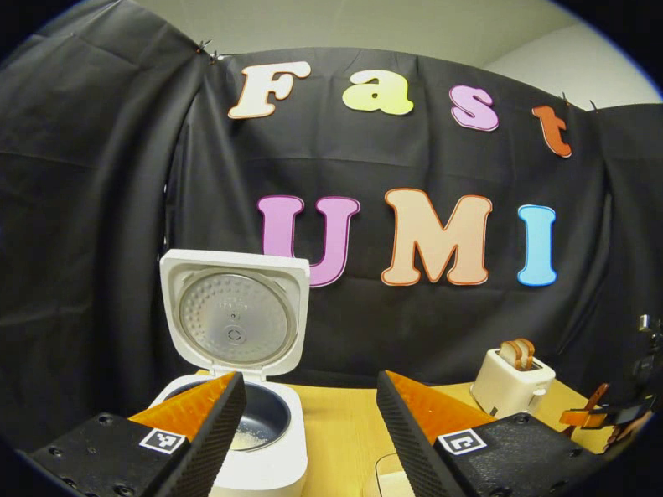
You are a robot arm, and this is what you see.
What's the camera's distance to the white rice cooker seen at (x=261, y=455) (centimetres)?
21.8cm.

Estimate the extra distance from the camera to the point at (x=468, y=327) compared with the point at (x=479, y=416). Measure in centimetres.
Roughly 64.7cm farther from the camera.

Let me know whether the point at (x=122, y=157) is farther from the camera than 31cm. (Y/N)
Y

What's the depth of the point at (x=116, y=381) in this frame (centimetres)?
Depth: 46.8cm.

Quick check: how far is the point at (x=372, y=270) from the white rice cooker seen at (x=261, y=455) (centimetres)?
About 59.4cm apart.

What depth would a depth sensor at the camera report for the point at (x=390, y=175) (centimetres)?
Depth: 73.0cm.

